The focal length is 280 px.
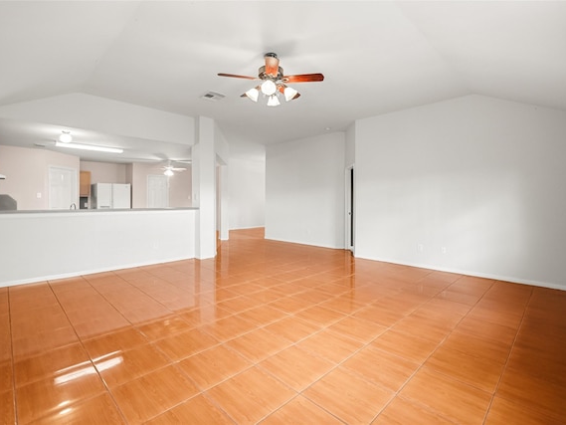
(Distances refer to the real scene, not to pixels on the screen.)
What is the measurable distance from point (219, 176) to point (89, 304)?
693 centimetres

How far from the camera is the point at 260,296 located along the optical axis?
3721 millimetres

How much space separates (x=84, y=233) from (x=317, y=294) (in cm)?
400

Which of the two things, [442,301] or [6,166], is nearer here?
[442,301]

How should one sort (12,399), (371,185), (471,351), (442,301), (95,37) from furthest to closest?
(371,185)
(442,301)
(95,37)
(471,351)
(12,399)

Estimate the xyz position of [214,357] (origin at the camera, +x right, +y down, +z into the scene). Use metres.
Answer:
(-0.55, 1.16, 2.22)

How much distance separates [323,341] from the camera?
252 centimetres

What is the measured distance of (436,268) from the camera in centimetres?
530

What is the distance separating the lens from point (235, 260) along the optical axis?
5.98m

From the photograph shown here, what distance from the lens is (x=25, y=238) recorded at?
4062 millimetres

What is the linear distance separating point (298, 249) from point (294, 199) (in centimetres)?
170

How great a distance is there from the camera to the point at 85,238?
15.2 feet

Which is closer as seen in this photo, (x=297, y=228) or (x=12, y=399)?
(x=12, y=399)

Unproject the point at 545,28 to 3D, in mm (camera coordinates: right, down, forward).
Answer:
(2266, -1591, 2479)

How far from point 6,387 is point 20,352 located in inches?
20.9

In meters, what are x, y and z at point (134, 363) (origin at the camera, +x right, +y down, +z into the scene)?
(-1.14, 1.16, 2.10)

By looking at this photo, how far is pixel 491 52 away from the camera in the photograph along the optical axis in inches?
124

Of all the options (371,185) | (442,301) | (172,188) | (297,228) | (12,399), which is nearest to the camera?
(12,399)

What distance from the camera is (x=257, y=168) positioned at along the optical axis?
12.5 m

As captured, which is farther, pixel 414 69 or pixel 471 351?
pixel 414 69

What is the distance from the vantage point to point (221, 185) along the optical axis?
9048 mm

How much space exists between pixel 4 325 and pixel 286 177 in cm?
697

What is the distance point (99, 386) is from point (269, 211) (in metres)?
7.47
